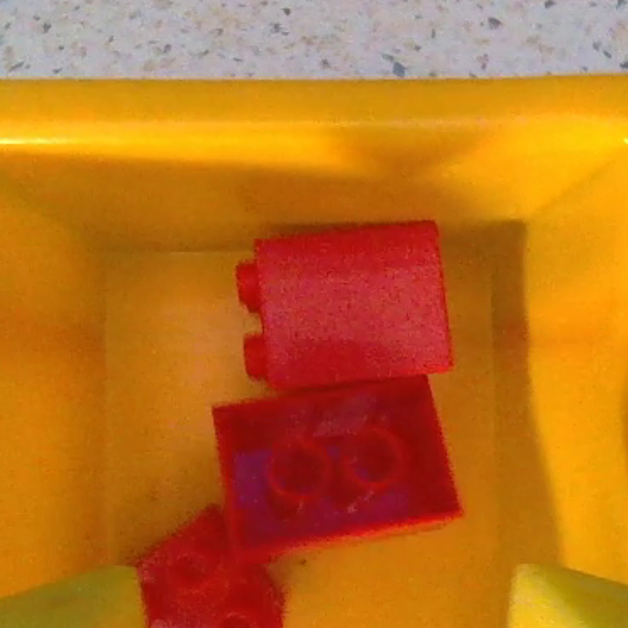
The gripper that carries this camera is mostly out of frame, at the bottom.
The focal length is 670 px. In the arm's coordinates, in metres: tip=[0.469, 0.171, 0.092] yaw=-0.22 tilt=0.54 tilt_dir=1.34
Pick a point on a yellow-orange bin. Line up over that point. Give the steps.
Yellow-orange bin: pixel (280, 110)
Going straight down, the gripper lands at: (323, 536)
Offset right in the picture ~ -0.005 m
Offset up in the picture ~ 0.070 m
Picture right, in the arm's axes = (cos(yaw), sin(yaw)) = (cos(-0.22), sin(-0.22)) = (0.976, -0.218)
Picture up, in the arm's axes = (-sin(yaw), cos(yaw)) = (0.218, 0.976)
Move = offset right * picture right + offset up * picture up = -0.005 * (0.976, -0.218) + 0.070 * (0.218, 0.976) = (0.010, 0.069) m
Target = tip + move = (0.469, 0.171) + (0.010, 0.069) = (0.479, 0.240) m
Distance to move = sqrt(0.010**2 + 0.069**2) = 0.070 m
Lined up before the move (within 0.02 m)? 0.070 >= 0.02, so no
